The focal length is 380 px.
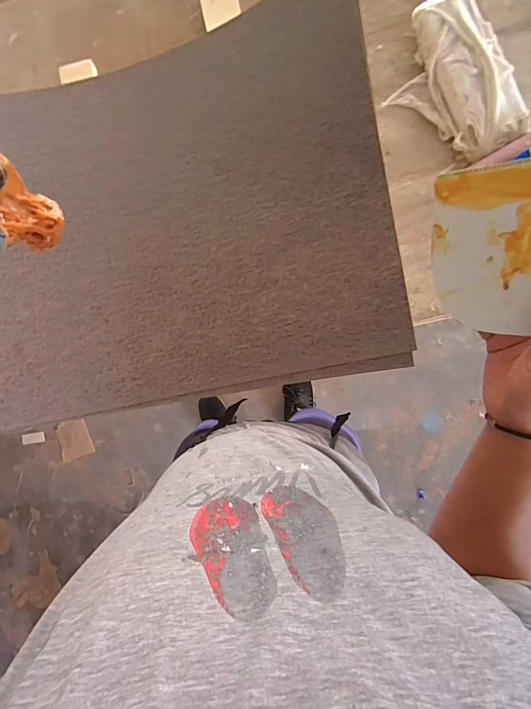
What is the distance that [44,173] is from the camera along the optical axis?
50.8cm

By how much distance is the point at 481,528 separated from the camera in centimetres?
35.1

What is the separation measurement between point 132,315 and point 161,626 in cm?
39.2

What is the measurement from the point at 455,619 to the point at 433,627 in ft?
0.054

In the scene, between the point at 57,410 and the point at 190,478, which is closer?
the point at 190,478

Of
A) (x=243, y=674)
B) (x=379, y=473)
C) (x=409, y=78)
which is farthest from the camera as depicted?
(x=379, y=473)

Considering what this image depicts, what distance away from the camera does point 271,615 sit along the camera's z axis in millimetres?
185

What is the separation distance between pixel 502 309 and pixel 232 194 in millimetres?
330

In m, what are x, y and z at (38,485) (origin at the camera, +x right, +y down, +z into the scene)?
(-0.909, 0.533, 1.499)

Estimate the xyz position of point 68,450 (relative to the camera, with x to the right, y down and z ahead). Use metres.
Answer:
(-0.776, 0.387, 1.489)

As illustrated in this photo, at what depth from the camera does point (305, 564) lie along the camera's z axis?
22.1cm

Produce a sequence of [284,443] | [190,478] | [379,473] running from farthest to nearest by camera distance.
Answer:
[379,473] → [284,443] → [190,478]

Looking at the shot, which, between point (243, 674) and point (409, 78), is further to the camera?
point (409, 78)

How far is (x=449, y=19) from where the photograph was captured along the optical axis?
20.04 inches

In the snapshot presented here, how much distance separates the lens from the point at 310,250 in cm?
45.4

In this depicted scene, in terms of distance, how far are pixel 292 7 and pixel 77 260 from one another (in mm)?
374

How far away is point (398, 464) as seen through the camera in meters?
1.326

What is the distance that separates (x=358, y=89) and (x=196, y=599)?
0.479 m

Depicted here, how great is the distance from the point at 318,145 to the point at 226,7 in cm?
29.3

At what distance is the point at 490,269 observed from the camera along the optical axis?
0.297 m

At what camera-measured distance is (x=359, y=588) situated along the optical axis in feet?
0.687

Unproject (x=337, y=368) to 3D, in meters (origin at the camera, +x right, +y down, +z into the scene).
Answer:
(0.086, 0.019, 0.451)

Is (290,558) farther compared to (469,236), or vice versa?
(469,236)
